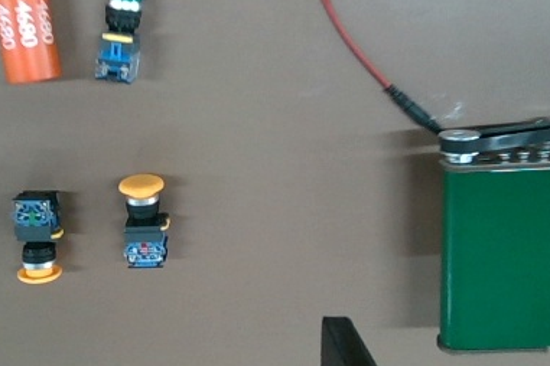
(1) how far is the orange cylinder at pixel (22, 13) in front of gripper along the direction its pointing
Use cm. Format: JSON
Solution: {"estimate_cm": 29}
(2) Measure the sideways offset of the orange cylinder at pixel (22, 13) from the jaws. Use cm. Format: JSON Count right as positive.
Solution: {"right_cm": -13}
